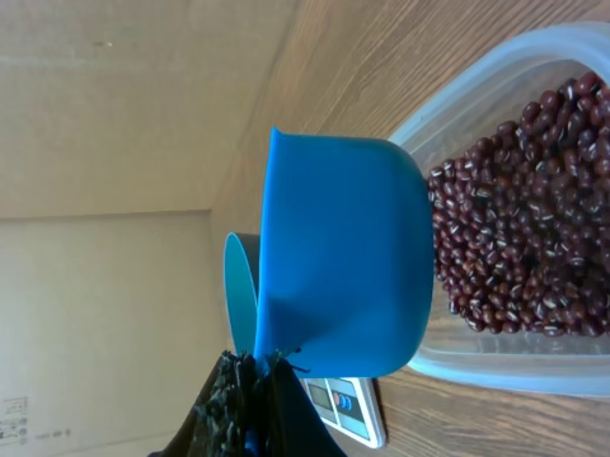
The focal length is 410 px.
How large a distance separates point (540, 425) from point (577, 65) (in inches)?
7.32

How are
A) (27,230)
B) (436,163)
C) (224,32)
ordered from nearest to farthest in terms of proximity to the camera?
1. (436,163)
2. (224,32)
3. (27,230)

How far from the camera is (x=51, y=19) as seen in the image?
42.6 cm

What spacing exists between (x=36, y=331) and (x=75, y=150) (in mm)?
561

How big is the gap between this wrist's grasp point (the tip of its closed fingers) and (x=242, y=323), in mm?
412

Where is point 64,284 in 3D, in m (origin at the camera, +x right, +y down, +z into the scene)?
(-0.636, 0.150, 1.028)

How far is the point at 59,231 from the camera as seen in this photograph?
1037 mm

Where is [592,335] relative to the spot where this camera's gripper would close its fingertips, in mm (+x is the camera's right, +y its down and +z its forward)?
(112, 4, 62)

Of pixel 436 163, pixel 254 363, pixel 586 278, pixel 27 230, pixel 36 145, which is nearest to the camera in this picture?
pixel 254 363

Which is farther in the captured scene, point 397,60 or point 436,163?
point 397,60

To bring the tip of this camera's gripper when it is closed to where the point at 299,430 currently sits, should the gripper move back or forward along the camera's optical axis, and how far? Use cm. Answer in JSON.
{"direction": "back", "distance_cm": 3.4}

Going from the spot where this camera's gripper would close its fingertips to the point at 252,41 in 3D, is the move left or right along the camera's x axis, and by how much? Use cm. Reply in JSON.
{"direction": "left", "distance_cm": 5.9}

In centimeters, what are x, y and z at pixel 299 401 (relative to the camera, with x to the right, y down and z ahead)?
(-0.1, 2.9, 6.9)

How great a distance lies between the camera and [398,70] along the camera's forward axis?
12.41 inches

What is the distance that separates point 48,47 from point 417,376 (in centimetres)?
53.4

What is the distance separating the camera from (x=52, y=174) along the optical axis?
79.4 cm

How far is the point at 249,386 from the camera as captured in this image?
7.8 centimetres

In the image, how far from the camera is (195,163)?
0.86 metres

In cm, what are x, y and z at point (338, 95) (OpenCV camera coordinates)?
(3.2, -12.9, 40.3)

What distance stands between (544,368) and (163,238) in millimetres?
1119

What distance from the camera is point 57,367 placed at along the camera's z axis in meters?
1.00

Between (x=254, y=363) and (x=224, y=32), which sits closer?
(x=254, y=363)

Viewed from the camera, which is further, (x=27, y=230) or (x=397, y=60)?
(x=27, y=230)

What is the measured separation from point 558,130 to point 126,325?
3.685 feet

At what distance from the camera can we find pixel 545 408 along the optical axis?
0.23 meters

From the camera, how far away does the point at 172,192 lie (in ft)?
3.29

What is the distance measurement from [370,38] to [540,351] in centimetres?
26.7
